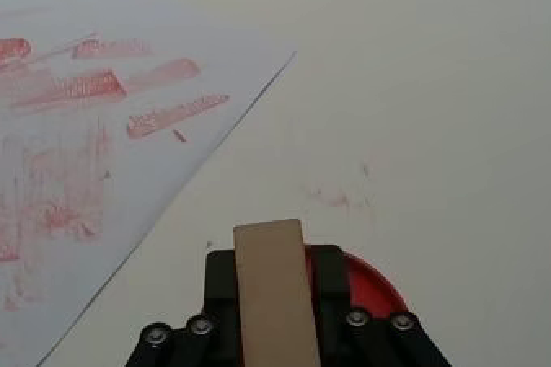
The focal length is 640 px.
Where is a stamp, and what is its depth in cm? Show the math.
Location: (279, 325)
Endpoints: (239, 315), (312, 306)
Size in the image = √((312 − 239)² + (315 − 306)²) = 74 px
Actual size ≈ 1.7 cm
Distance = focal length × actual size ÷ size in the image = 640 × 1.7 ÷ 74 = 14.7 cm
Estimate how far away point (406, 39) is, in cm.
29.2
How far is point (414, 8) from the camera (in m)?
0.304
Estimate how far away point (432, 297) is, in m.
0.212
